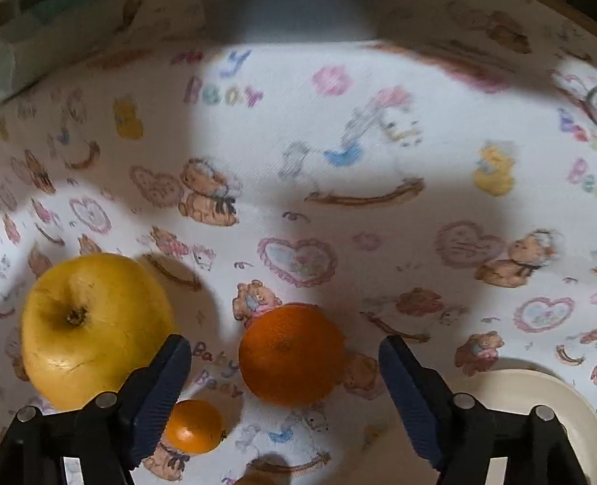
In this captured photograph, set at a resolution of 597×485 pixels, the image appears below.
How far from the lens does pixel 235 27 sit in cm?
8.7

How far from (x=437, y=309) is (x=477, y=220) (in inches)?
2.24

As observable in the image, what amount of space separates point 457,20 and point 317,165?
13.3 cm

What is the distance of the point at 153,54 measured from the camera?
0.298ft

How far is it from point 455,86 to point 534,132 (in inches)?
1.16

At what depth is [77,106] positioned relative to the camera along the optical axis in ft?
0.329

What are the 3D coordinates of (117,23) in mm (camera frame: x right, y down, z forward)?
(-134, -170, 157)

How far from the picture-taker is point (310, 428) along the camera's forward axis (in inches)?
5.30

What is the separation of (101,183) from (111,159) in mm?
23

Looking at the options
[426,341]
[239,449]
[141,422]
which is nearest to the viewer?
[141,422]

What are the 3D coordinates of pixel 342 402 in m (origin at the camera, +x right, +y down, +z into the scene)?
(0.024, 0.084, 0.144)

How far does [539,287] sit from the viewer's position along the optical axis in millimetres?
107

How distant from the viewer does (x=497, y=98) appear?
6.9 centimetres

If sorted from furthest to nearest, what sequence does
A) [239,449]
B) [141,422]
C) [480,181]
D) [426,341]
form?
[426,341], [239,449], [480,181], [141,422]

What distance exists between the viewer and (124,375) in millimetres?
98

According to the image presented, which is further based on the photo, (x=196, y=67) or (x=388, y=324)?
(x=388, y=324)

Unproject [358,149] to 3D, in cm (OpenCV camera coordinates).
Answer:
(1.9, -2.9, 9.0)

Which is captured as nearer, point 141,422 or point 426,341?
point 141,422

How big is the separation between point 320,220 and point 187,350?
0.225 feet

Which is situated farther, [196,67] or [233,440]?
[233,440]

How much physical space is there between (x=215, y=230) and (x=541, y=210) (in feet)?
0.448

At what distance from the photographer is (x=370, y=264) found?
0.126 m

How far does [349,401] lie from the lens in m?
0.145
